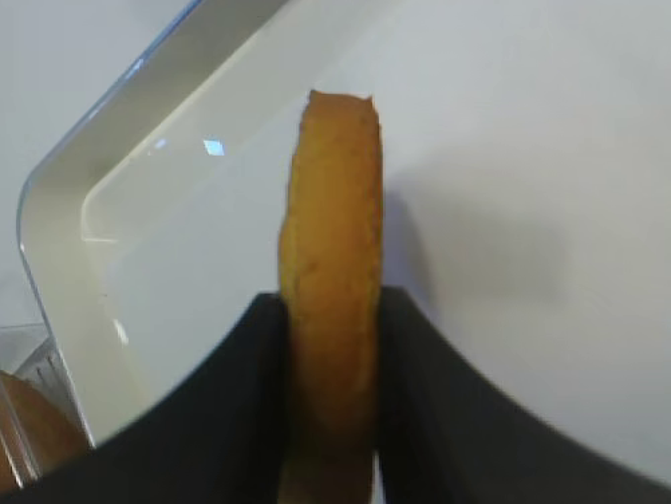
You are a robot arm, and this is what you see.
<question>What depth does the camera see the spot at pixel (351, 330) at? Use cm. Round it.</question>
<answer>11 centimetres</answer>
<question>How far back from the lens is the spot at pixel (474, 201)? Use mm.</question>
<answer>199 millimetres</answer>
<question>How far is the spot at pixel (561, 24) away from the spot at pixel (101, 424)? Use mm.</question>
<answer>227 millimetres</answer>
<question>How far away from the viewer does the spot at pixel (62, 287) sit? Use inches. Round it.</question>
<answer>11 inches</answer>
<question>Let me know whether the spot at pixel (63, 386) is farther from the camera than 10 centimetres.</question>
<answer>yep</answer>
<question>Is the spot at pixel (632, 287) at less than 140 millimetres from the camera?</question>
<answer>nope</answer>
